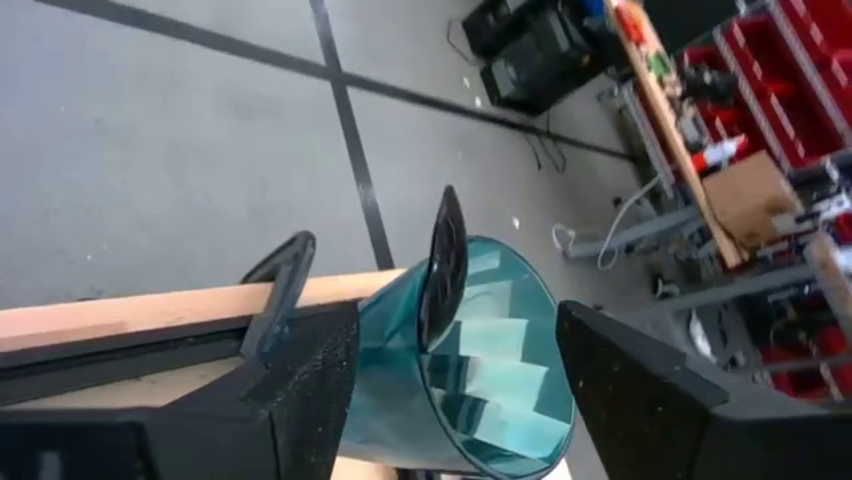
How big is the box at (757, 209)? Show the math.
Real size ≈ 35.3 cm
Edges: (734, 163), (773, 239)
Size in pixels = √((773 − 734)² + (239 − 163)²) = 85 px
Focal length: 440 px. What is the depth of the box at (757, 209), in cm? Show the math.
Depth = focal length × real size / size in pixels = 440 × 35.3 / 85 = 182.7 cm
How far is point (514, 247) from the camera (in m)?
2.028
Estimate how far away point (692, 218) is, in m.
2.131
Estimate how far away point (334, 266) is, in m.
1.336
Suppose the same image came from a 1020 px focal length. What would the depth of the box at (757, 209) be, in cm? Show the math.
Depth = focal length × real size / size in pixels = 1020 × 35.3 / 85 = 423.6 cm
